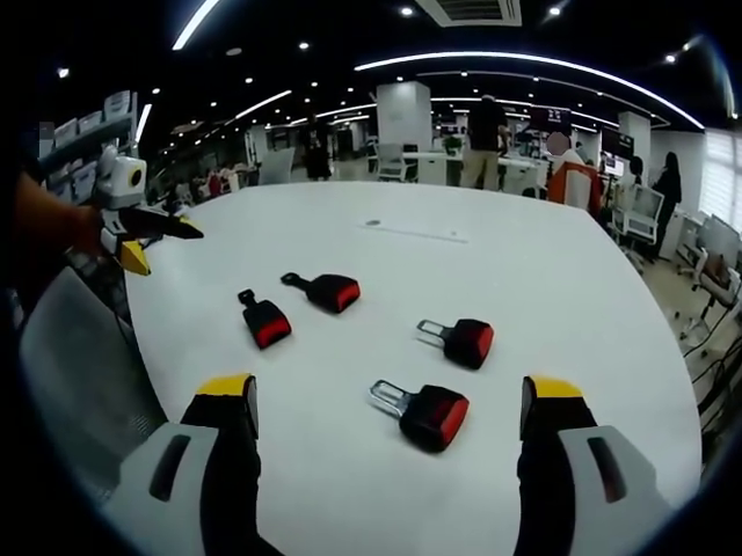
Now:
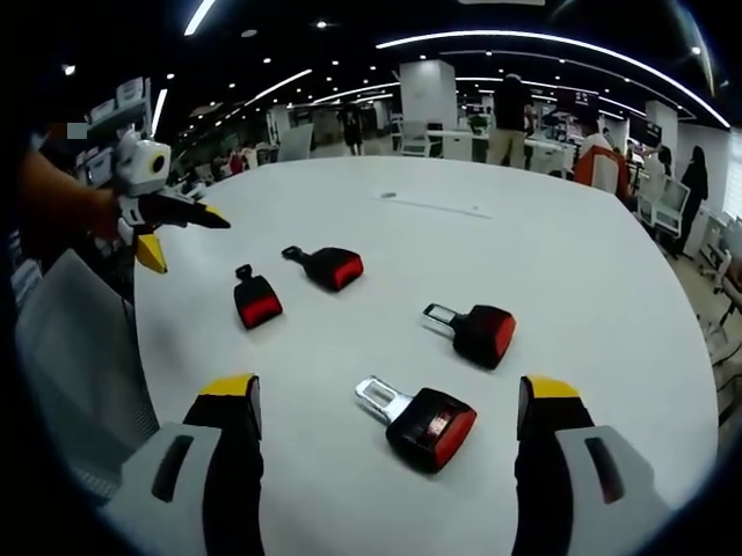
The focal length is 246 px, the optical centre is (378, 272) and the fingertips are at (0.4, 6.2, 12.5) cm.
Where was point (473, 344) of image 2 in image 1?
[460, 351]
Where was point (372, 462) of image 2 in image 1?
[386, 449]
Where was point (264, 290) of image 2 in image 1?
[274, 313]
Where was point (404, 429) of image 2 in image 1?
[413, 417]
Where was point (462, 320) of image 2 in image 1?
[449, 332]
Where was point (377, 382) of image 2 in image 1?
[386, 385]
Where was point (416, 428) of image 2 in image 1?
[423, 415]
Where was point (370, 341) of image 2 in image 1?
[374, 353]
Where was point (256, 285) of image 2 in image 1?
[265, 309]
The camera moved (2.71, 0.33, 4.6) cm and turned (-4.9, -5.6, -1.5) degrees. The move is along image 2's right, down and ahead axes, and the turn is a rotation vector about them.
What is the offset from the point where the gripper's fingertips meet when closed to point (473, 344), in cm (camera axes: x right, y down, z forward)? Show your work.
Match in image 1: (460, 351)
Lens distortion: too large to triangulate
Depth by eye ~ 18.9 cm
Right of the camera ~ 8.0 cm
Down from the camera ~ 6.0 cm
Offset = (right, down, depth) - fingertips = (8.0, 6.0, 18.9) - (0.4, 6.2, 12.5) = (7.6, -0.2, 6.4) cm
Between the fingers? no
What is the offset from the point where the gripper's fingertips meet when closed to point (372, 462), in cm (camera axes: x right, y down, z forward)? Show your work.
Match in image 1: (386, 449)
Lens distortion: too large to triangulate
Depth by eye ~ 13.3 cm
Right of the camera ~ -0.4 cm
Down from the camera ~ 13.2 cm
Offset = (right, down, depth) - fingertips = (-0.4, 13.2, 13.3) - (0.4, 6.2, 12.5) = (-0.8, 7.0, 0.8) cm
Between the fingers? no
